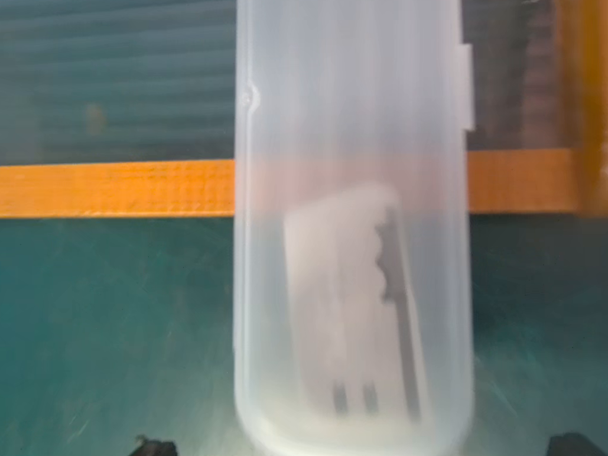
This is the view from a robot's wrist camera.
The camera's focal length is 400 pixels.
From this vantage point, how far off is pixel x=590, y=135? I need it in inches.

~5.0 inches

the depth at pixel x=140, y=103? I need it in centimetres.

~19.4 centimetres

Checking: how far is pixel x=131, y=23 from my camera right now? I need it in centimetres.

~19.9 centimetres

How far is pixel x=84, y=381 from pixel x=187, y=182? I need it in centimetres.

~10.4 centimetres

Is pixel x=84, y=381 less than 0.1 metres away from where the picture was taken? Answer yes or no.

no

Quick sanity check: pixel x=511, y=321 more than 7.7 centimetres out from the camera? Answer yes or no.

yes

